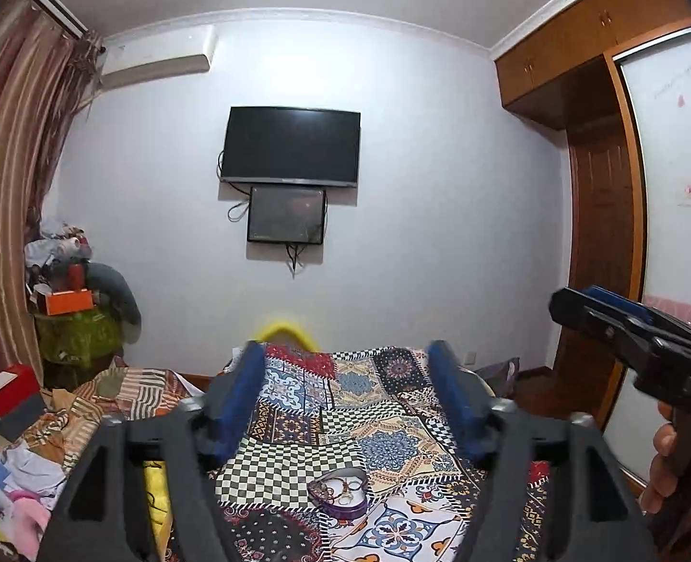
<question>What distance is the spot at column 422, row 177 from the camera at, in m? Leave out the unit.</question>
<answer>1.60</answer>
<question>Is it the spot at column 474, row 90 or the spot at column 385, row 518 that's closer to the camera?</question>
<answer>spot at column 385, row 518</answer>
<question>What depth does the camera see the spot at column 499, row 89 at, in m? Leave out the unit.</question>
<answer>1.59</answer>
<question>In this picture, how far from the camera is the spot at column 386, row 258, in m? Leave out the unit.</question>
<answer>1.63</answer>
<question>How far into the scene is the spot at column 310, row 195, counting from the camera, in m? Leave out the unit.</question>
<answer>1.45</answer>
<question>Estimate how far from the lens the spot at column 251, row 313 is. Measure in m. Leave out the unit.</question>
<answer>1.55</answer>
